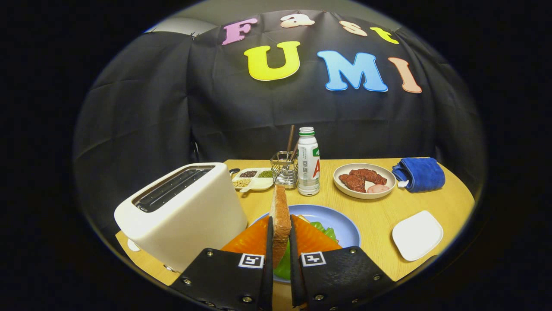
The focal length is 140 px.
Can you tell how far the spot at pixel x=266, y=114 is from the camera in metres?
0.647 m
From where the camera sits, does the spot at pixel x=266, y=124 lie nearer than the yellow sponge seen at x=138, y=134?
I can't tell, because I don't see any yellow sponge.
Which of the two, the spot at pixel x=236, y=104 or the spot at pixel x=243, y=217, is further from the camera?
The spot at pixel x=236, y=104
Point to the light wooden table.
x=379, y=215
